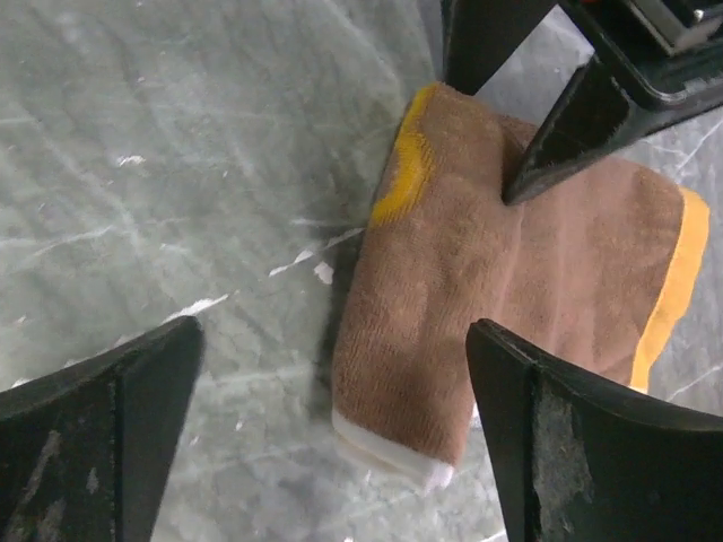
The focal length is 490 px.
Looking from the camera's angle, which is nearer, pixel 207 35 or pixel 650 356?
pixel 207 35

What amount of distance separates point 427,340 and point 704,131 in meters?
0.307

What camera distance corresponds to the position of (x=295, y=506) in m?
0.181

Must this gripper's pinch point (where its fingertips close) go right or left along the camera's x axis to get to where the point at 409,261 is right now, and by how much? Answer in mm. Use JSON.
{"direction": "right", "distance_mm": 26}

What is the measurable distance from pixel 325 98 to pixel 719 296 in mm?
368

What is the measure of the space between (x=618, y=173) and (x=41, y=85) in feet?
0.788

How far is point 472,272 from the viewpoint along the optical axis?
16.9 cm

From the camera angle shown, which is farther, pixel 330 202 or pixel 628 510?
pixel 330 202

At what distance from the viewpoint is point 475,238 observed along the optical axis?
171mm

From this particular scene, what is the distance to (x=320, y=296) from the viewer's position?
0.586ft

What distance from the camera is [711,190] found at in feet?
1.179

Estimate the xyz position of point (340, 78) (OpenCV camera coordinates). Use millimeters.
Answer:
(-8, -69, 175)

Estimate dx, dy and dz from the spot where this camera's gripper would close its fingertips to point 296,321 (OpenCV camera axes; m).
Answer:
(-0.014, 0.000, 0.025)

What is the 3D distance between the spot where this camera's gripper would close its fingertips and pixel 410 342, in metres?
0.029

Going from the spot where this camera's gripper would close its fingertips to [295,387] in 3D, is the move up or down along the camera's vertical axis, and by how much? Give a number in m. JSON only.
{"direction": "down", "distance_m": 0.024}

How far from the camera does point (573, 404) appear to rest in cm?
8.0

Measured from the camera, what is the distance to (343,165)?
0.179 meters

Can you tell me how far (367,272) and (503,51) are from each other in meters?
0.101

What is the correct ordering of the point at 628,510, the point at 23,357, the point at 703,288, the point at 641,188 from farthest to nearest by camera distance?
the point at 703,288
the point at 641,188
the point at 23,357
the point at 628,510

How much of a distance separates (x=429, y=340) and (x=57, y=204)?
0.385ft

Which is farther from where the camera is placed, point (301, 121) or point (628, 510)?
point (301, 121)

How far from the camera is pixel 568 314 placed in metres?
0.234

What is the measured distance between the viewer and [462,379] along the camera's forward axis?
0.530 feet

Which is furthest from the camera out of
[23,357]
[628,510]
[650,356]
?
[650,356]

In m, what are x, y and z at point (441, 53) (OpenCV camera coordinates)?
(0.033, -0.089, 0.201)

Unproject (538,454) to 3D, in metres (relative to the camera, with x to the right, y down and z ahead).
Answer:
(0.033, 0.035, 0.093)

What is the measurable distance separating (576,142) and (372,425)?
0.334ft
